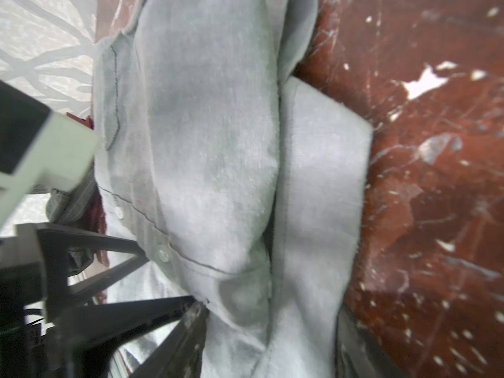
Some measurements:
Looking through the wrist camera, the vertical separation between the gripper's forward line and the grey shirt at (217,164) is 5.5 centimetres up.
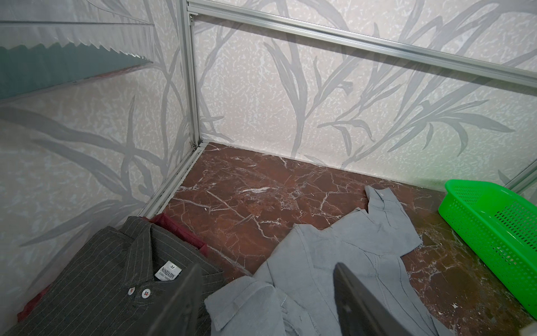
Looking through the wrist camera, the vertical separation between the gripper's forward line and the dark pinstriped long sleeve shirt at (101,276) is 18.6 centimetres down.
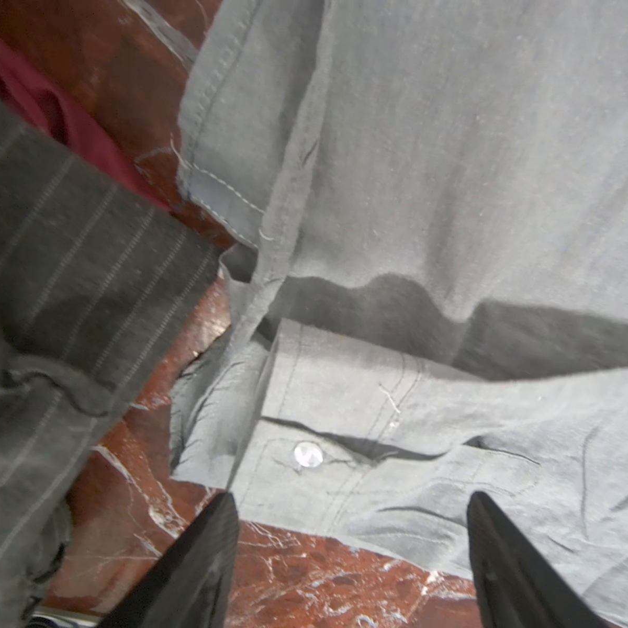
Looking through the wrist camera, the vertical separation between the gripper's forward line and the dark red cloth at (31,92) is 9.6 centimetres up.
